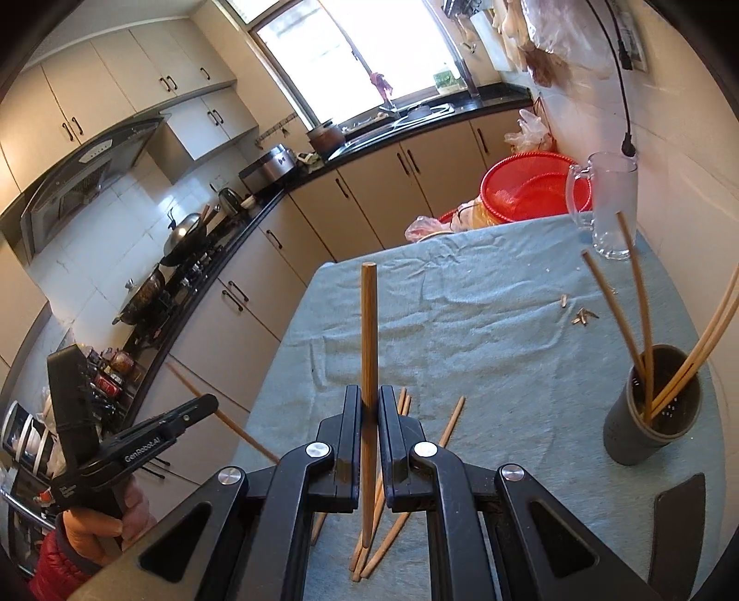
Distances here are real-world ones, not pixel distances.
From the spot at [566, 174] to the spot at [544, 374] it is 71.0cm.
The distance between the camera and the spot at [479, 442] comes out to 26.6cm.
The distance between the lens and the spot at [566, 174] is 59.7cm.
From the viewpoint of this photo, the spot at [185, 322] is 91.9cm away.
Relative to the camera, the spot at [544, 374] sits at a depth of 27.4cm.
Of the spot at [234, 398] and the spot at [289, 264], the shallower in depth is the spot at [234, 398].
